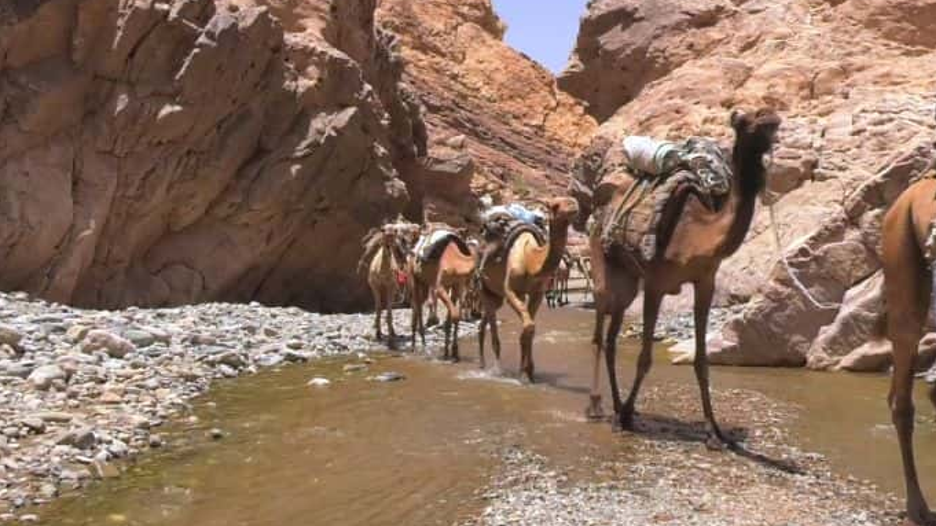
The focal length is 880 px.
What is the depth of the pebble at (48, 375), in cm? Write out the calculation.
Edge pixels: (29, 383), (67, 369)
True span ≈ 35.8 cm
Span in pixels = √((67 - 29)² + (383 - 369)²) = 40 px
Distance from the camera = focal length · true span / span in pixels = 880 · 35.8 / 40 = 787.6 cm
